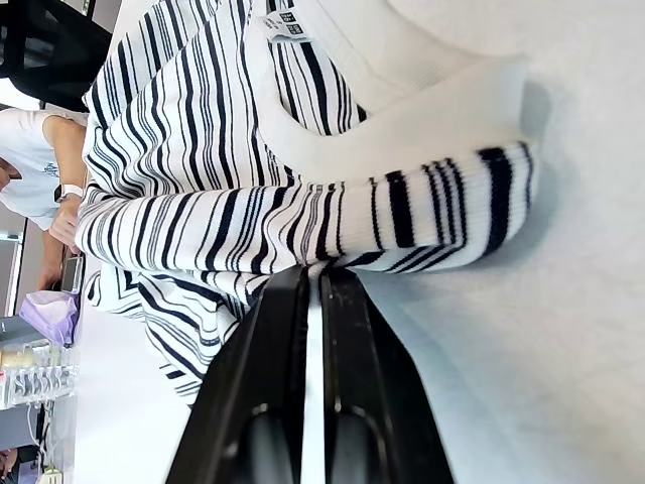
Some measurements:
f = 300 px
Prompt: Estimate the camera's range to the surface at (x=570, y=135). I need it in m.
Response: Around 0.069 metres

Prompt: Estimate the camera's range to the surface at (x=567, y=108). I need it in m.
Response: Around 0.070 metres

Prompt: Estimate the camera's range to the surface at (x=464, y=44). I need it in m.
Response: Around 0.086 metres

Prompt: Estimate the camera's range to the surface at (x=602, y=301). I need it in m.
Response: Around 0.064 metres

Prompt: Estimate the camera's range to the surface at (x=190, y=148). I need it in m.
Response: Around 0.179 metres

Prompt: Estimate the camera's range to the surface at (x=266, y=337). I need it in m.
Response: Around 0.062 metres

